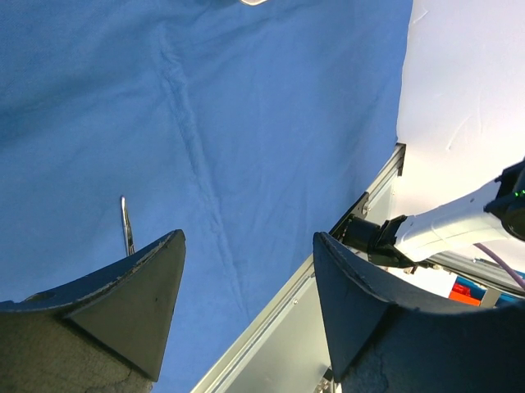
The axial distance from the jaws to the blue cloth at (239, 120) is 18.4 centimeters.
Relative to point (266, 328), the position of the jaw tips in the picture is higher.
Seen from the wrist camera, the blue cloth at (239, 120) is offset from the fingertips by 1.9 centimeters left.
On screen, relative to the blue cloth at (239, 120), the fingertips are lower.
